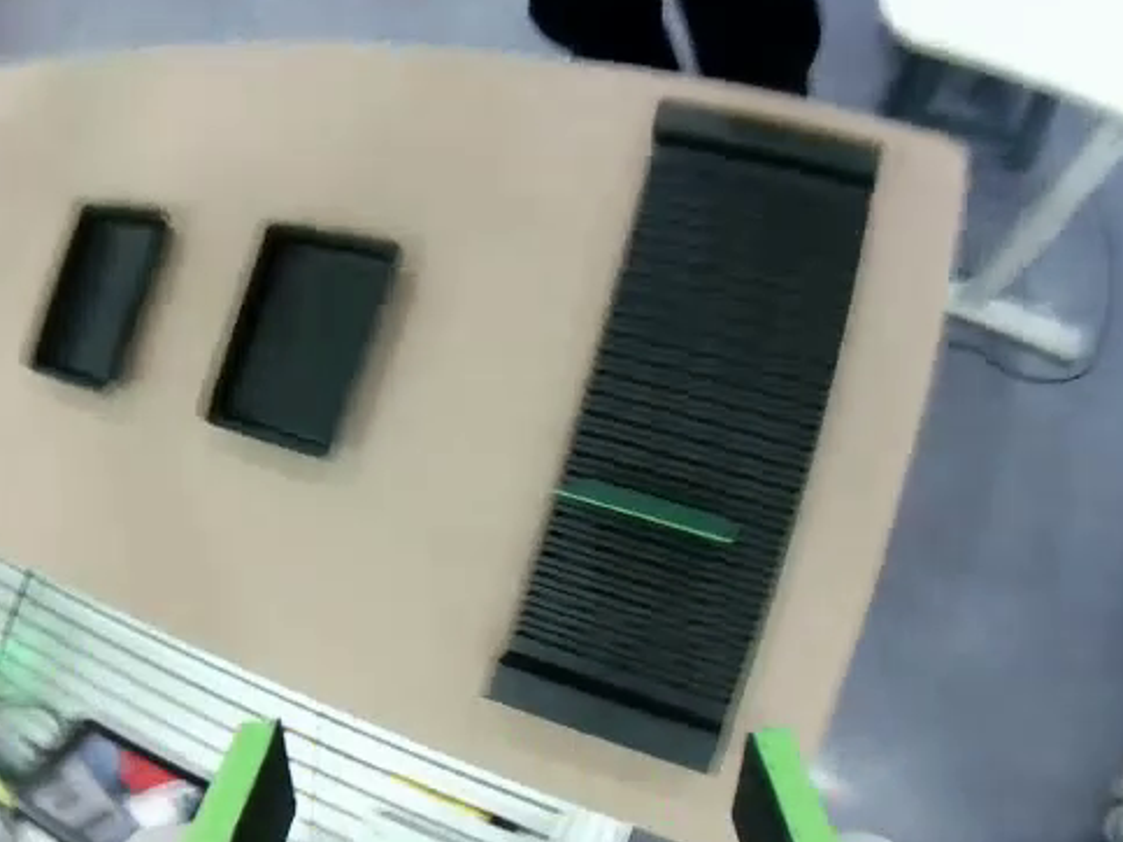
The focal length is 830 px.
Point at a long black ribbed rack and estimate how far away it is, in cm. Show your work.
Position in the image: (717, 361)
Edges: (584, 400), (808, 464)
Span in the image = √((808 - 584)² + (464 - 400)²) = 233 px
Real span ≈ 17.2 cm
Distance = focal length · real span / span in the image = 830 · 17.2 / 233 = 61.3 cm
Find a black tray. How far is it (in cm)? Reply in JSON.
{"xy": [319, 282], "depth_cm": 70.6}
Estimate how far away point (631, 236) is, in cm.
61.4
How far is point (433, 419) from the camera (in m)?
0.673
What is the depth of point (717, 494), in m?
0.589
